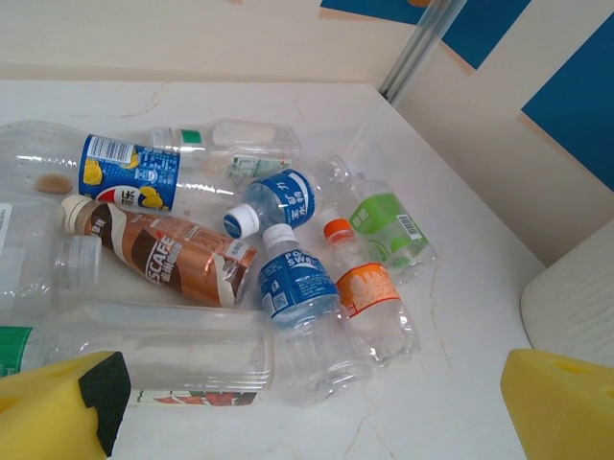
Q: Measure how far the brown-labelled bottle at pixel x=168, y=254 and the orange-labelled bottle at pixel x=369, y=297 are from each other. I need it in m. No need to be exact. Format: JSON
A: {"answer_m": 0.18}
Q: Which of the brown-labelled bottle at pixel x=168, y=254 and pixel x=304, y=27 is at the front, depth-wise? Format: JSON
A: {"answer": "brown-labelled bottle at pixel x=168, y=254"}
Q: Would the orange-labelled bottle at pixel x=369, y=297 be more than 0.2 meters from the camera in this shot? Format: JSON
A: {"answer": true}
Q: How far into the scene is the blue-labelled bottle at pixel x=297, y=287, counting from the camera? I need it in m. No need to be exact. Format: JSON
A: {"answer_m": 0.31}
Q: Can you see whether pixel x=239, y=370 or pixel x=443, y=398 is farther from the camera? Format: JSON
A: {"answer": "pixel x=443, y=398"}
